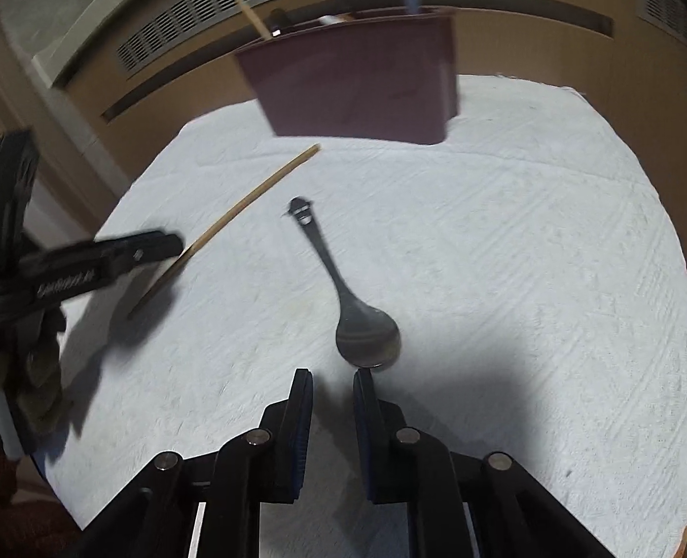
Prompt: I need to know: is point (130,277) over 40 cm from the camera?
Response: No.

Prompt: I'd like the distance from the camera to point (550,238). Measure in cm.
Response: 14.3 cm from the camera.

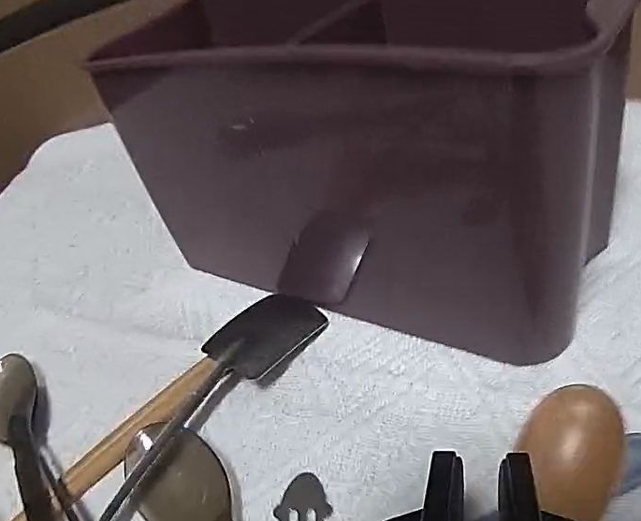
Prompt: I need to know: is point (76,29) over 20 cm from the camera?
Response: Yes.

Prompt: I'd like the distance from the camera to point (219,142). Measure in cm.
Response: 18.2 cm from the camera.

